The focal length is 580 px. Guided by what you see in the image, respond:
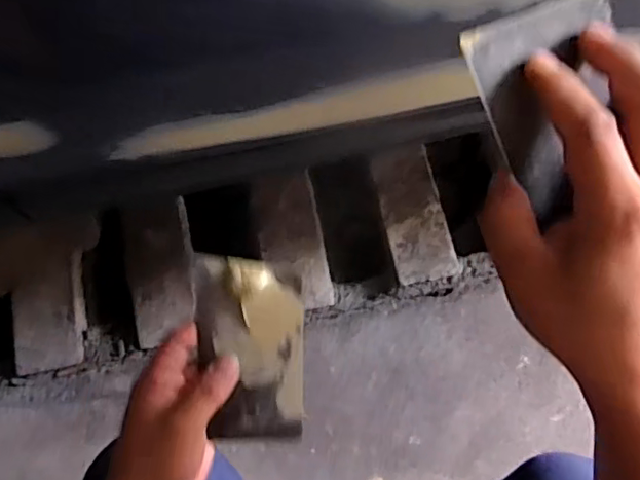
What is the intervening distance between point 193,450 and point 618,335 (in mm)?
264

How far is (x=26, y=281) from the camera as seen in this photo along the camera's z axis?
876mm

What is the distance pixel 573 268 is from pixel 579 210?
24 millimetres

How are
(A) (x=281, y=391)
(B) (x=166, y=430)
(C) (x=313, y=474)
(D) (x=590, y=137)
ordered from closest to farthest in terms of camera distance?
1. (D) (x=590, y=137)
2. (B) (x=166, y=430)
3. (A) (x=281, y=391)
4. (C) (x=313, y=474)

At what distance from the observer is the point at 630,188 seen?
0.233 m

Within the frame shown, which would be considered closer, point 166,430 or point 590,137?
point 590,137

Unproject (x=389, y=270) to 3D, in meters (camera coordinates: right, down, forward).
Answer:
(0.111, 0.051, 0.942)

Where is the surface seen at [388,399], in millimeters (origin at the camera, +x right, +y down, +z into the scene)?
(98, 232, 840)

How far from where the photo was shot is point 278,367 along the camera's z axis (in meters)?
0.405

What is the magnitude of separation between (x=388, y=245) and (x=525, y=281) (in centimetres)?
67.7

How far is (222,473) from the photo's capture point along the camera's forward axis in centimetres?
57.6

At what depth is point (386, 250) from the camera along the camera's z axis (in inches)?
37.04

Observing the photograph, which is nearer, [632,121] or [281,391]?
[632,121]

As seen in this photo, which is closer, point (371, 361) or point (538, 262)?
point (538, 262)

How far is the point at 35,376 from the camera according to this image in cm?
86.6

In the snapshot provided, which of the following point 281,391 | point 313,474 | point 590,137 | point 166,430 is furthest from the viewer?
point 313,474

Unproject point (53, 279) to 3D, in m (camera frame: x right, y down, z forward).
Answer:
(-0.407, 0.061, 0.871)

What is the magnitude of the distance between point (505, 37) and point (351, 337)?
66.5 cm

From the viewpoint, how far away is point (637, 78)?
244mm

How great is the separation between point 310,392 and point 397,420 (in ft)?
0.427

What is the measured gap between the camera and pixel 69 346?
0.876 m

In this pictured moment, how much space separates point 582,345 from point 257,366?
0.727 feet

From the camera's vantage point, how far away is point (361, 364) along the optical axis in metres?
0.859
